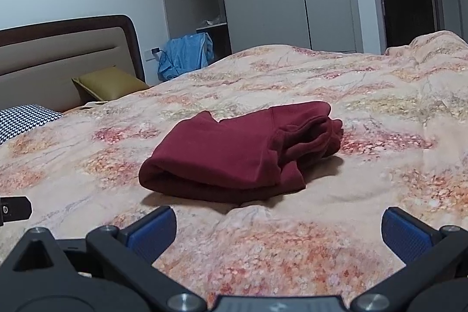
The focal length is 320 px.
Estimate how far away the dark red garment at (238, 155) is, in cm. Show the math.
Physical span ≈ 25.2 cm
Endpoints: (143, 164), (339, 147)
Apparent span = √((339 − 143)² + (164 − 147)²) = 197 px
Distance from the camera = focal length × physical span ÷ apparent span = 320 × 25.2 ÷ 197 = 40.9 cm
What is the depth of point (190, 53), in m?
2.782
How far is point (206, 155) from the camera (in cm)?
37.8
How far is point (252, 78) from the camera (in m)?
1.343
